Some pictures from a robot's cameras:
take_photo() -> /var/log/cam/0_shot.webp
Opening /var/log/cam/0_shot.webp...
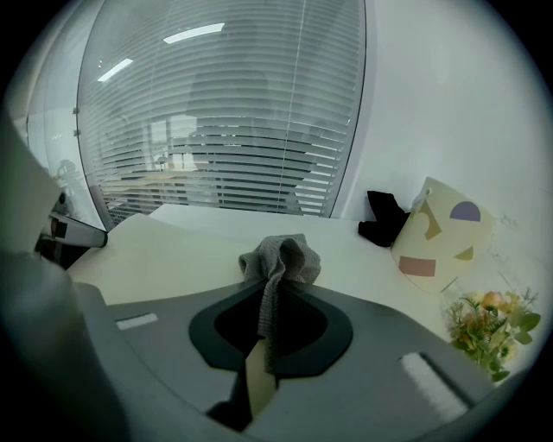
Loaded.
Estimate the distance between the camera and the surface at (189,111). Looks like 23.1 centimetres.
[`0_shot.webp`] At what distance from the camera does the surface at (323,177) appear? I'd estimate 33.4 centimetres.
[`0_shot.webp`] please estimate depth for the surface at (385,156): The camera is 25.3 centimetres from the surface at (385,156).
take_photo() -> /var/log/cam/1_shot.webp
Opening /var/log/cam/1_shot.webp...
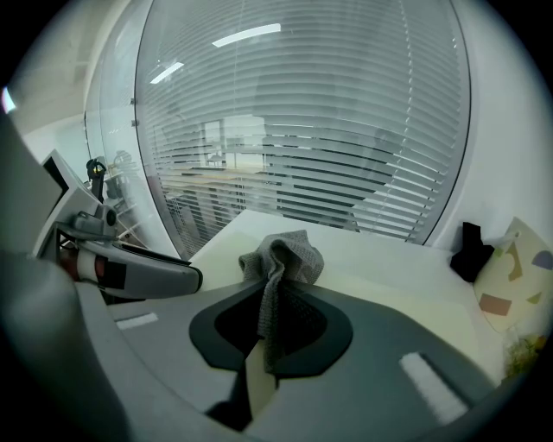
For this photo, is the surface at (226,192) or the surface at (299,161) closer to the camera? The surface at (299,161), I think.
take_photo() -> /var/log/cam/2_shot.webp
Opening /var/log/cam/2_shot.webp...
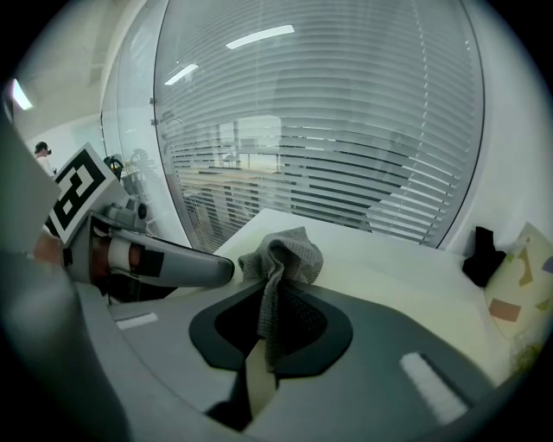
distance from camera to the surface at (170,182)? About 57.6 centimetres from the camera.
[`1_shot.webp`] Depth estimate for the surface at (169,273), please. Maybe 7.9 centimetres.
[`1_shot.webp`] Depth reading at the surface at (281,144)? The camera is 26.9 centimetres from the surface at (281,144).
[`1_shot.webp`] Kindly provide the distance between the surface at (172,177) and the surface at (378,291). Around 70.1 centimetres.
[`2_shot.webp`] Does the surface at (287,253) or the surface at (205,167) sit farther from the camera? The surface at (205,167), by depth.
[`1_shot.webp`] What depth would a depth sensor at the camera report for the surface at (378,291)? Somewhere near 13.8 centimetres.
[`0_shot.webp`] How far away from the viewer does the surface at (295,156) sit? Roughly 30.5 centimetres.
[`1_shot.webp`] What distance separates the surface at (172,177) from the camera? Its depth is about 44.5 centimetres.
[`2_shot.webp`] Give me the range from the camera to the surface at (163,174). The surface at (163,174) sits about 52.4 centimetres away.
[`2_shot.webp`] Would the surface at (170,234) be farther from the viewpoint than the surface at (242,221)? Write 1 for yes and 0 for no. 1
